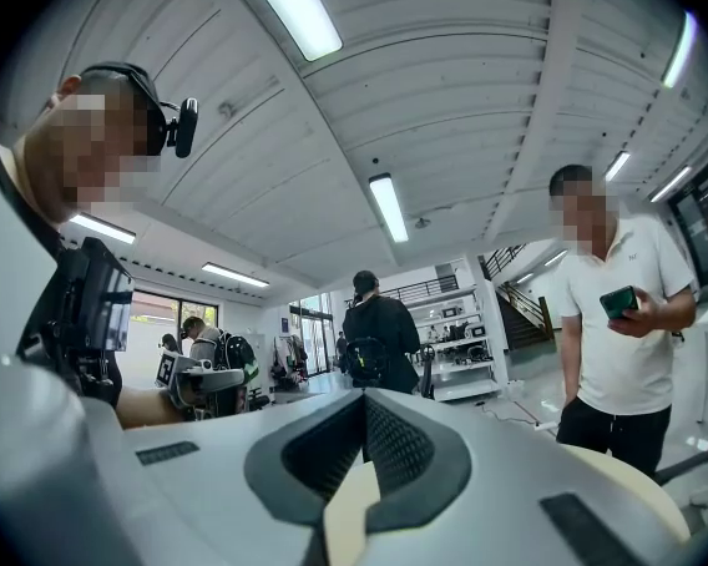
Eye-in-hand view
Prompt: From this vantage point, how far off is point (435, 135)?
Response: About 136.4 cm

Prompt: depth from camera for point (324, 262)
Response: About 343.7 cm

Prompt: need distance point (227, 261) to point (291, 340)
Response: About 290.4 cm

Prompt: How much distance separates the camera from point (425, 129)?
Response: About 130.9 cm

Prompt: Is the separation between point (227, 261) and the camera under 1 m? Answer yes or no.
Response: No

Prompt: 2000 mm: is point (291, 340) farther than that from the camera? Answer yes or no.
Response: Yes

